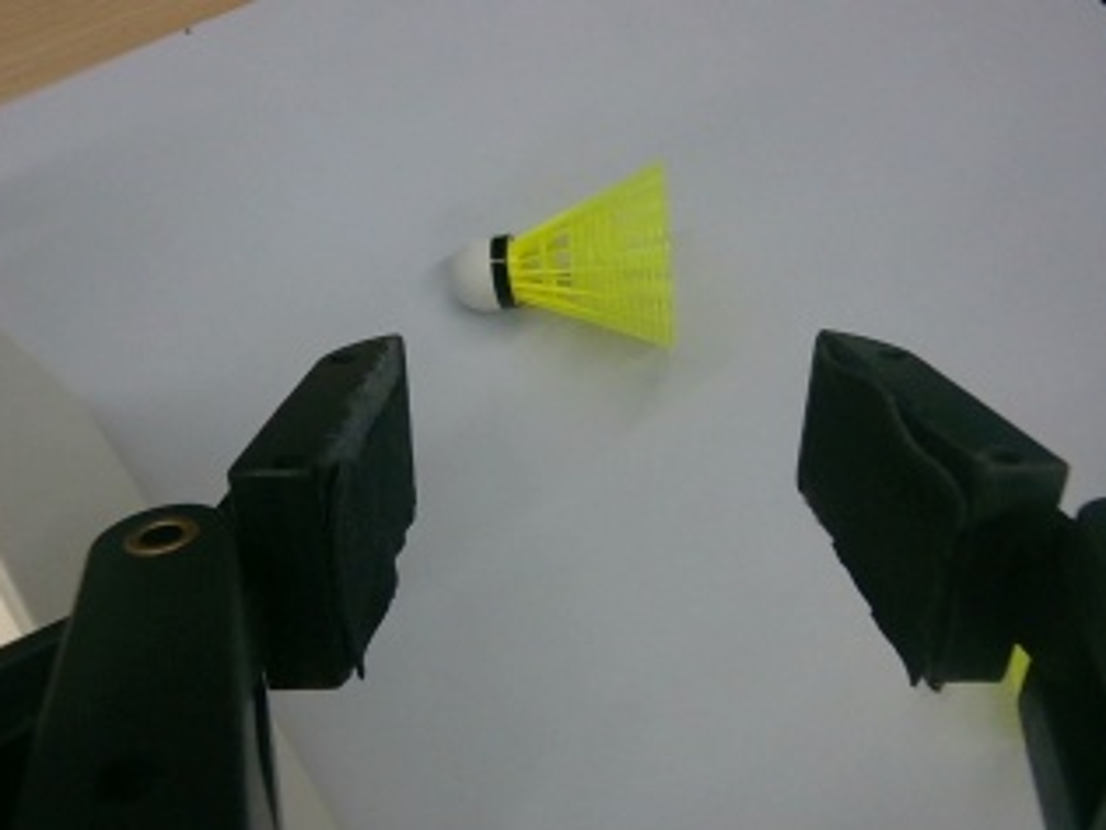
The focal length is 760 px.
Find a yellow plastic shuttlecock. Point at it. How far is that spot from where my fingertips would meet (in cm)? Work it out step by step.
Where the fingertips would meet: pixel (590, 387), depth ≈ 10.8 cm
Yellow plastic shuttlecock: pixel (579, 271), depth ≈ 25.7 cm
Forward = object depth - fingertip depth = 25.7 - 10.8 = 14.9 cm
Right of the fingertips ≈ 0.3 cm
Down from the fingertips ≈ -4.6 cm
Straight-line distance = sqrt(forward^2 + right^2 + down^2) = sqrt(14.9^2 + 0.3^2 + (-4.6)^2) = 15.6 cm
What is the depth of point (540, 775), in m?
0.240
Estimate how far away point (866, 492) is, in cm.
9.0
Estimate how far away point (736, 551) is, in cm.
27.4
